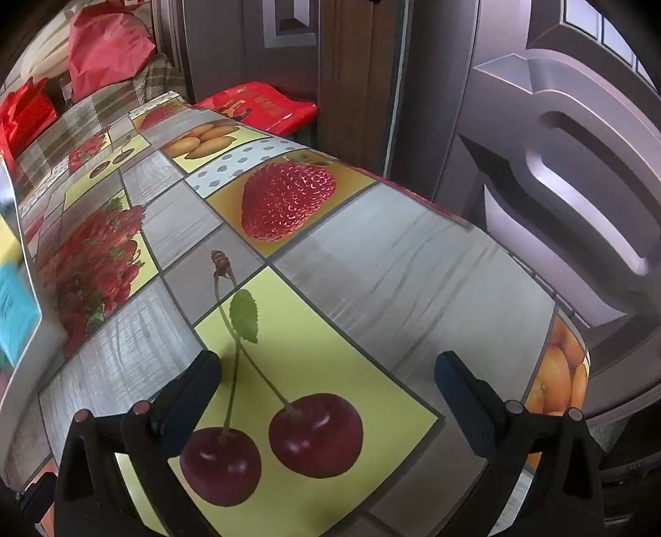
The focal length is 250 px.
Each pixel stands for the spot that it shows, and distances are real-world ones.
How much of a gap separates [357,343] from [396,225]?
8.1 centimetres

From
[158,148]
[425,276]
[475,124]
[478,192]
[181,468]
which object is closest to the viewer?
[181,468]

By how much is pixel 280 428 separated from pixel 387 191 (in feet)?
0.538

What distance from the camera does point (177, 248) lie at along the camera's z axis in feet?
0.491

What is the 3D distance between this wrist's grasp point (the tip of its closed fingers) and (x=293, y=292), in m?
0.035

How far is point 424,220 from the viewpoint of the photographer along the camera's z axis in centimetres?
15.8

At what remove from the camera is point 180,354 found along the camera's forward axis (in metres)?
0.112

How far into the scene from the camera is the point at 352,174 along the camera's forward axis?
18.5 centimetres

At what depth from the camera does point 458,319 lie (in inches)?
4.77

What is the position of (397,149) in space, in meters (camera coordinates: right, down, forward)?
(0.101, -0.190, 0.330)

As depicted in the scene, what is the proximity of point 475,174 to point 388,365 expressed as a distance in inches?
15.32

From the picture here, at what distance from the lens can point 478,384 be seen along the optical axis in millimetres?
75

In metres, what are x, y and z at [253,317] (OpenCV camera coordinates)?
(-0.038, 0.020, 0.124)

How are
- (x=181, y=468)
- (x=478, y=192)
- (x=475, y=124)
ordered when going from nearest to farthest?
(x=181, y=468) → (x=475, y=124) → (x=478, y=192)

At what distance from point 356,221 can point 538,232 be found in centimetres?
36.6

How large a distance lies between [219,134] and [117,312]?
0.725 ft

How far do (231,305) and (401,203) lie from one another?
12.9cm

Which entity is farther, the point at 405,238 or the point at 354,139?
the point at 354,139

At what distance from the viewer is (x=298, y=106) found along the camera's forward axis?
506mm

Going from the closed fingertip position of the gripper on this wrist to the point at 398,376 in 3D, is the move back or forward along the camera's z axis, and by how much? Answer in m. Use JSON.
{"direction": "back", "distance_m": 0.022}

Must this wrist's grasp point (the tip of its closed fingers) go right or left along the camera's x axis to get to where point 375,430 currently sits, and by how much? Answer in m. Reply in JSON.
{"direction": "right", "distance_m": 0.019}

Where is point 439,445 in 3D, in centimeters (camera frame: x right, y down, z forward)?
(5.0, 7.6, 8.9)

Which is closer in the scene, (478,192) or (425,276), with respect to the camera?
(425,276)

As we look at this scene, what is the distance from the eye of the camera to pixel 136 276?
138 mm

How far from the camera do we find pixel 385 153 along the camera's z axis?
0.327 meters

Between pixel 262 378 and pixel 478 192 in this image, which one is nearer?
pixel 262 378

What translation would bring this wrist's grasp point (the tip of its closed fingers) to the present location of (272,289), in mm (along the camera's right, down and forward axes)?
(-30, -31, 4)
